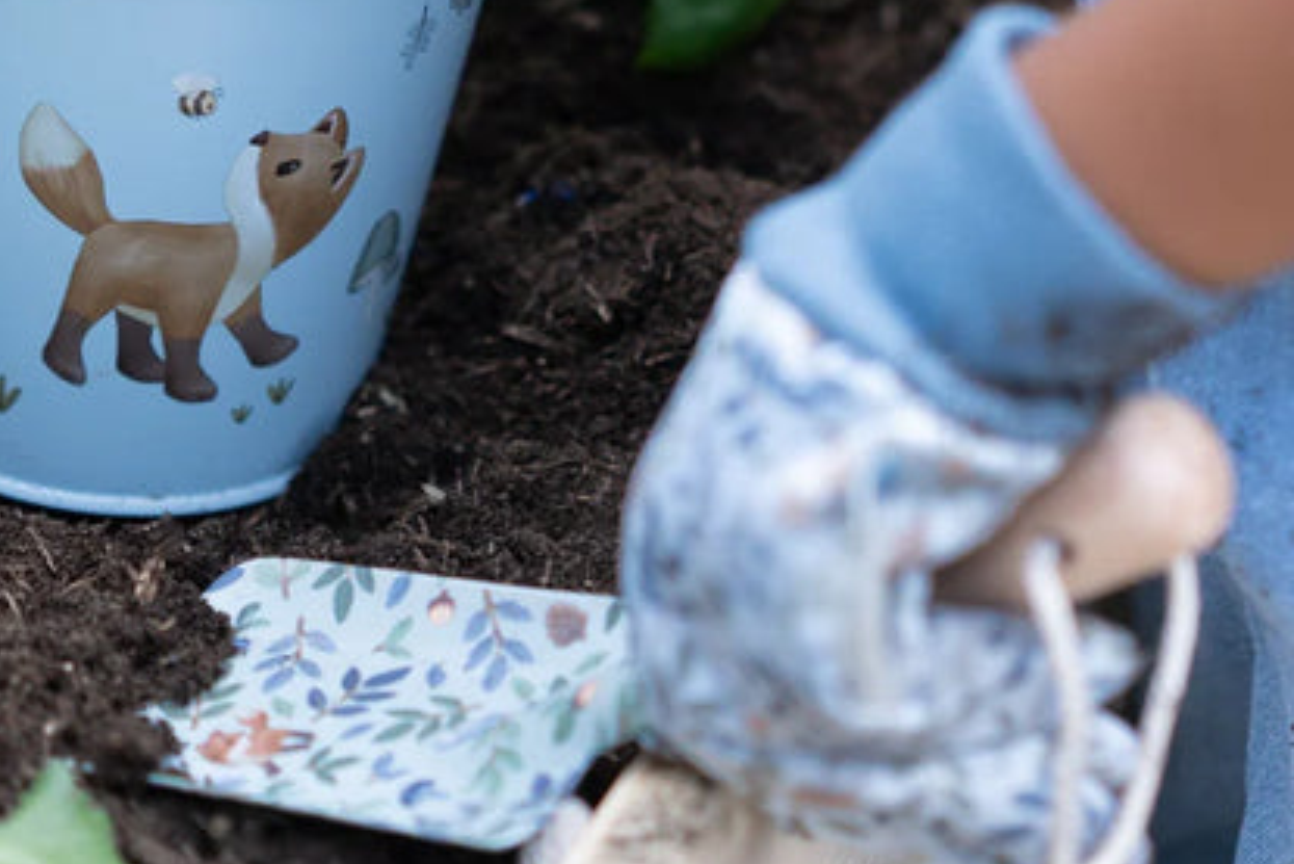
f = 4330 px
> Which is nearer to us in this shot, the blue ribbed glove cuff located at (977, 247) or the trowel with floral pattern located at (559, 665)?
blue ribbed glove cuff
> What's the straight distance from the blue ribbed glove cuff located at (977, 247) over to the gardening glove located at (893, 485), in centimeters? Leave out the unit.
3.9
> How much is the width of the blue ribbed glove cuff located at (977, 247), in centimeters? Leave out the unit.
5.8
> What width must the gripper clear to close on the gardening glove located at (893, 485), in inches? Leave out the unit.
3.2
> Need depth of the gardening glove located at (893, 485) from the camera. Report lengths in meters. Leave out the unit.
0.664
